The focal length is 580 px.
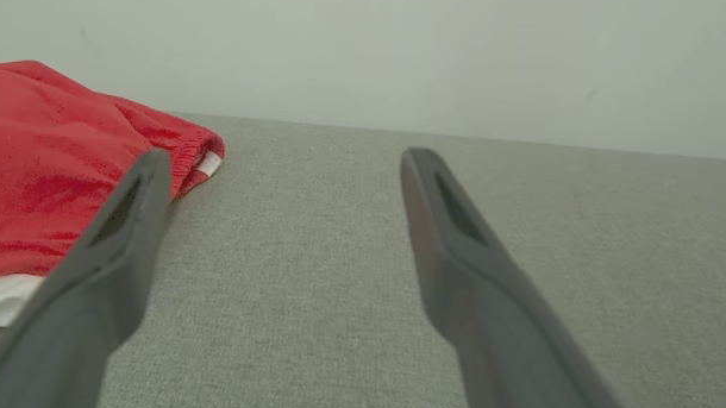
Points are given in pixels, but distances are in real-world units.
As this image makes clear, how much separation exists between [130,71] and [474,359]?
67.7 cm

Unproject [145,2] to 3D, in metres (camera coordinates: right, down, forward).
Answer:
(-0.248, -0.232, 0.625)

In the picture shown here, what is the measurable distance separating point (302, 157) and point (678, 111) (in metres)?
0.470

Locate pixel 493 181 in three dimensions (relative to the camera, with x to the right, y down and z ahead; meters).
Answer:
(0.095, -0.018, 0.441)

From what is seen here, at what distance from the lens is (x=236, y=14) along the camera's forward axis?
633mm

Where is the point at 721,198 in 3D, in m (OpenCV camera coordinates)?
(0.258, -0.006, 0.454)

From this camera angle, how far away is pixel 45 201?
0.280 metres

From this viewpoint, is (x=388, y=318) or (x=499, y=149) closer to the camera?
(x=388, y=318)

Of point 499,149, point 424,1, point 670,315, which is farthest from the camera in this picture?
point 424,1

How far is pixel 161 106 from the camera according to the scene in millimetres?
684

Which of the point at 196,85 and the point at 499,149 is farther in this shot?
the point at 196,85

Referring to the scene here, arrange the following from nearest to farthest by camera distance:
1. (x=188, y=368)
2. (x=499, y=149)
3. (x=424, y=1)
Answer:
(x=188, y=368) < (x=499, y=149) < (x=424, y=1)

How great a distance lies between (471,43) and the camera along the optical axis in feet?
2.135

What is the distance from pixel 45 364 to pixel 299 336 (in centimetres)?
22.8

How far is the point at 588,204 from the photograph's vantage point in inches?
16.61

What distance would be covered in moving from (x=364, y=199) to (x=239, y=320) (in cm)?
13.7

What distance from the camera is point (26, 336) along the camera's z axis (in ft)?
0.216

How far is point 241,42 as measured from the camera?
0.648 m

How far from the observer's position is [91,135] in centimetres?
30.0

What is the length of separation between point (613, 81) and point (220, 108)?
1.473 ft

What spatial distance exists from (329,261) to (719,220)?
27.2 centimetres

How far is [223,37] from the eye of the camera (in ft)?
2.116
